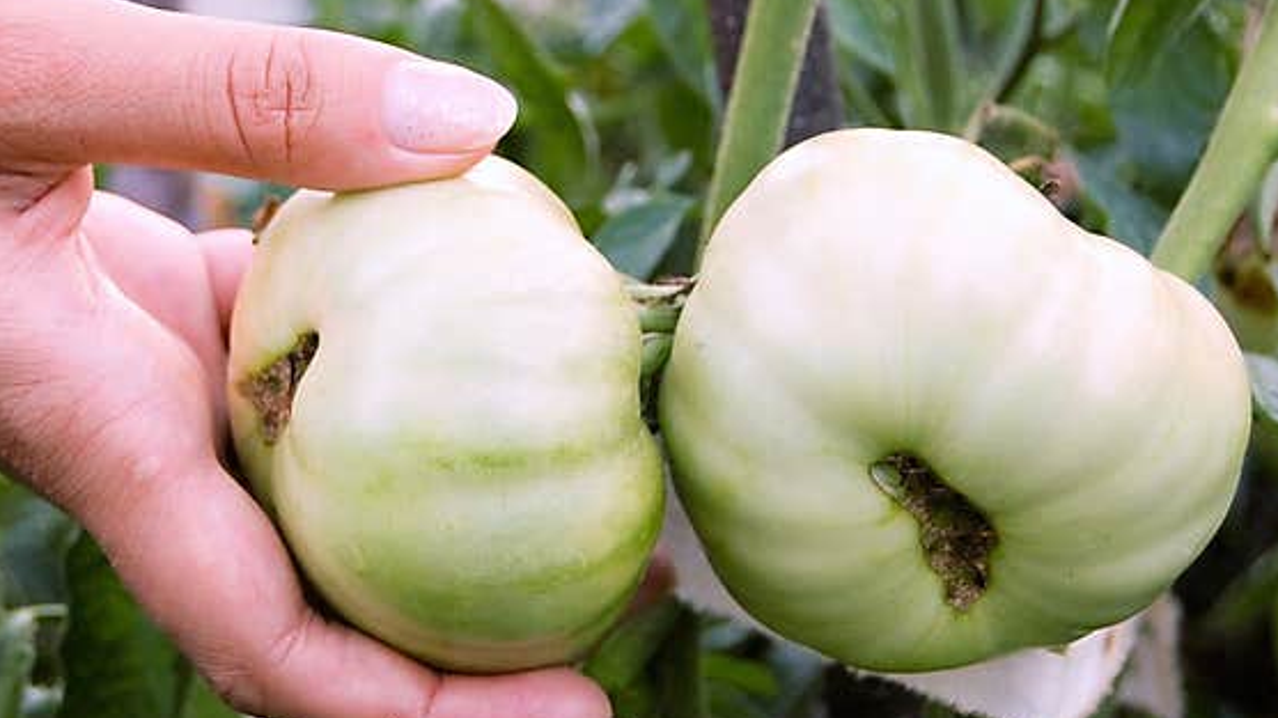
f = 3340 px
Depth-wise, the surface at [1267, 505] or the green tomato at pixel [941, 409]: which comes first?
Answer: In this photo, of the surface at [1267, 505] and the green tomato at pixel [941, 409], the one closer to the camera is the green tomato at pixel [941, 409].
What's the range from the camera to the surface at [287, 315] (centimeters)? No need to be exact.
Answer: In this image, the depth of the surface at [287, 315] is roughly 50 cm.
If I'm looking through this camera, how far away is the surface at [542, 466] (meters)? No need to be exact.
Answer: The camera sees the surface at [542, 466] at a depth of 0.48 m.
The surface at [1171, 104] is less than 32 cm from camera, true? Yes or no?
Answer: No
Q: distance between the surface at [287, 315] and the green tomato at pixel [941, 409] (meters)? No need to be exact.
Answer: The distance of the surface at [287, 315] from the green tomato at pixel [941, 409] is about 0.10 m.
